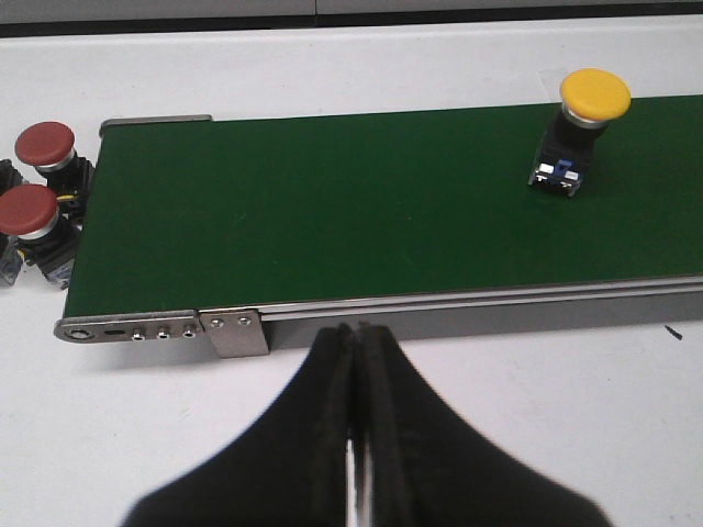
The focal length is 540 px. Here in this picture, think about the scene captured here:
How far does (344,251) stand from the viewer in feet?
1.083

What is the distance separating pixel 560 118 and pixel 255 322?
22.2 cm

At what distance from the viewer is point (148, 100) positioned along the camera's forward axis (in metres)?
0.491

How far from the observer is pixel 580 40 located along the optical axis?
54.4cm

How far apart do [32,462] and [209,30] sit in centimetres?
41.3

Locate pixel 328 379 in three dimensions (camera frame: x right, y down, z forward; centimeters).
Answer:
(-0.4, 2.4, 9.3)

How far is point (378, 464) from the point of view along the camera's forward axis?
7.1 centimetres

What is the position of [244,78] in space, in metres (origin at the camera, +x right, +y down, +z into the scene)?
(-0.102, -0.151, 0.509)

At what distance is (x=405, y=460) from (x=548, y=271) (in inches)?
10.95

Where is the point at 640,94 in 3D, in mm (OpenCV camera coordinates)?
(267, -133, 503)

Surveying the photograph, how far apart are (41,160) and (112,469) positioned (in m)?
0.202

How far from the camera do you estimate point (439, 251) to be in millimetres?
331

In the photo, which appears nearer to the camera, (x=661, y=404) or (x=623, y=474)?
(x=623, y=474)

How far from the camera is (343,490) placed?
0.072 meters

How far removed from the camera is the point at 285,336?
375 millimetres

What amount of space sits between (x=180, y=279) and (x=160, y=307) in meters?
0.020

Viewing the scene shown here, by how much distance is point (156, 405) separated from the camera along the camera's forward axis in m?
0.348

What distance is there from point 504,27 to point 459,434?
554mm

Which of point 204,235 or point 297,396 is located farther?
point 204,235

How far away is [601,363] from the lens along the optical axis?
14.45 inches

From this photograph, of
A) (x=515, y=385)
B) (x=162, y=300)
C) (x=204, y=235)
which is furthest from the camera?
(x=515, y=385)

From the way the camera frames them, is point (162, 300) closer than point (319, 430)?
No

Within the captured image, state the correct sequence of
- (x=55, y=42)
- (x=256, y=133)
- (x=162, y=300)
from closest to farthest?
1. (x=162, y=300)
2. (x=256, y=133)
3. (x=55, y=42)
